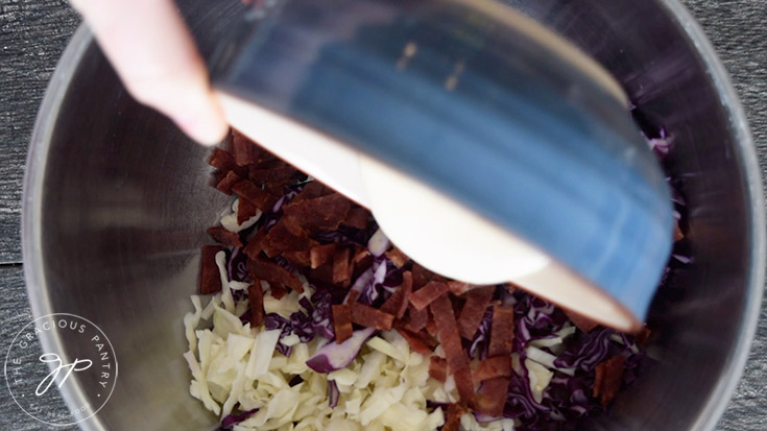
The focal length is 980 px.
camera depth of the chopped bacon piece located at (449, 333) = 33.4 cm.
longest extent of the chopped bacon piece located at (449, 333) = 3.0 cm.
